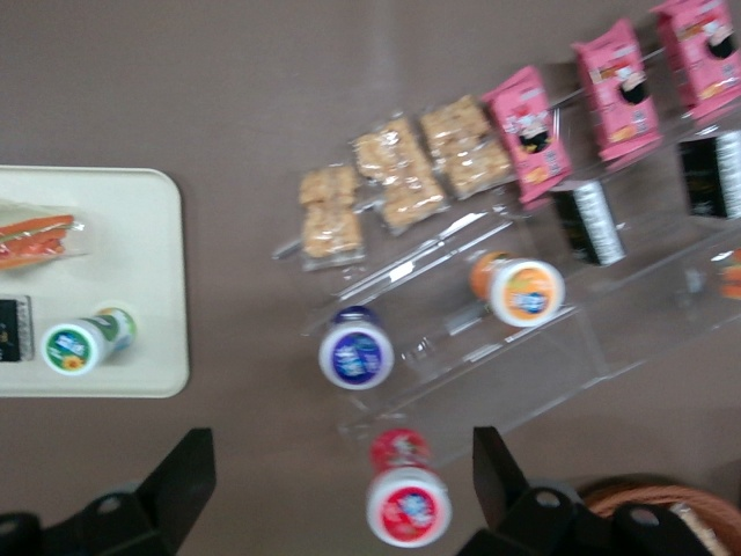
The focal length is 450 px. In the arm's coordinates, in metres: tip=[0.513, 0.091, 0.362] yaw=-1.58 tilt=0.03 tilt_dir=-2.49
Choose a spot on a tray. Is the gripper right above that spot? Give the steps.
Tray: pixel (152, 232)
Going straight down, the gripper lands at: (363, 277)
Error right in the picture ≈ -0.240 m
Error up in the picture ≈ 0.058 m
Picture right, in the arm's axes = (cos(yaw), sin(yaw)) = (cos(-1.58), sin(-1.58)) = (-0.009, -1.000)
Picture up, in the arm's axes = (-sin(yaw), cos(yaw)) = (1.000, -0.009)
Move = error right × picture right + error up × picture up = -0.240 × (-0.009, -1.000) + 0.058 × (1.000, -0.009) = (0.060, 0.239) m
Goal = tip + move = (0.513, 0.091) + (0.060, 0.239) = (0.573, 0.330) m
Length of the move = √(0.060² + 0.239²) = 0.246 m
Lined up (within 0.02 m)? 0.246 ≥ 0.02, so no
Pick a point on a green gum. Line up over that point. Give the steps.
Green gum: pixel (83, 343)
Going straight down, the gripper lands at: (363, 277)
Error right in the picture ≈ -0.278 m
Error up in the picture ≈ -0.048 m
Picture right, in the arm's axes = (cos(yaw), sin(yaw)) = (cos(-1.58), sin(-1.58)) = (-0.009, -1.000)
Picture up, in the arm's axes = (-sin(yaw), cos(yaw)) = (1.000, -0.009)
Move = error right × picture right + error up × picture up = -0.278 × (-0.009, -1.000) + (-0.048) × (1.000, -0.009) = (-0.045, 0.278) m
Goal = tip + move = (0.513, 0.091) + (-0.045, 0.278) = (0.468, 0.369) m
Length of the move = √((-0.045)² + 0.278²) = 0.282 m
Lined up to begin with (within 0.02 m)? 0.282 ≥ 0.02, so no
